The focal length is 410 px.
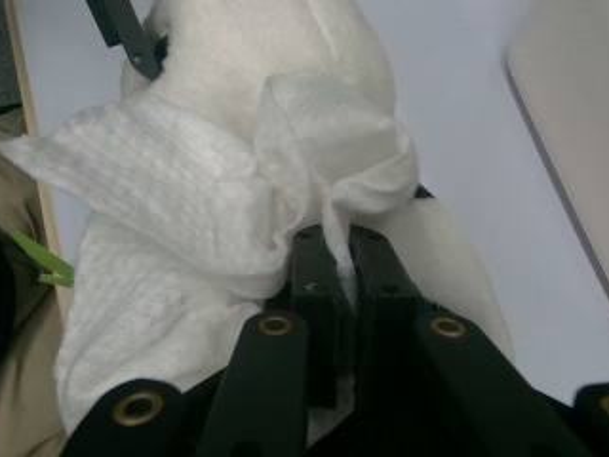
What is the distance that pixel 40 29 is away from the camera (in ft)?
0.936

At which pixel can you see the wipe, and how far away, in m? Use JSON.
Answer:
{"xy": [177, 191], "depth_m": 0.122}

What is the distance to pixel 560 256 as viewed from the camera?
10.44 inches

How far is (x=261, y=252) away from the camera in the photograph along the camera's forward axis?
0.108 meters

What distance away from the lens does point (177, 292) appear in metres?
0.111

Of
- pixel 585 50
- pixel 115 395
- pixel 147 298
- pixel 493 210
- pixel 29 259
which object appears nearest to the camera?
pixel 115 395

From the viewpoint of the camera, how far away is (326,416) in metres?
0.084

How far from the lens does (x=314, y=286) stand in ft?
0.263

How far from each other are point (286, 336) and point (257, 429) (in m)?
0.020

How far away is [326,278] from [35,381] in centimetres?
34.5

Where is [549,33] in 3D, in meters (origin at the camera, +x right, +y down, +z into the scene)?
(0.149, -0.119, 0.255)

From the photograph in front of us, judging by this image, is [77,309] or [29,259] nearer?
[77,309]

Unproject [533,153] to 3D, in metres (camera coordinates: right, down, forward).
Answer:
(0.157, -0.052, 0.286)

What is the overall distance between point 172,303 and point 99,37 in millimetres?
261

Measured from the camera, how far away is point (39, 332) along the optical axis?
0.341 m

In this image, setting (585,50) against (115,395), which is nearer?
(115,395)

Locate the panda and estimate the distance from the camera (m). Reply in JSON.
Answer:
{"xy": [273, 48], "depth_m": 0.135}

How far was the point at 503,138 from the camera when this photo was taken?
0.288 m

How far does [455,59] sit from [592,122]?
0.106 meters
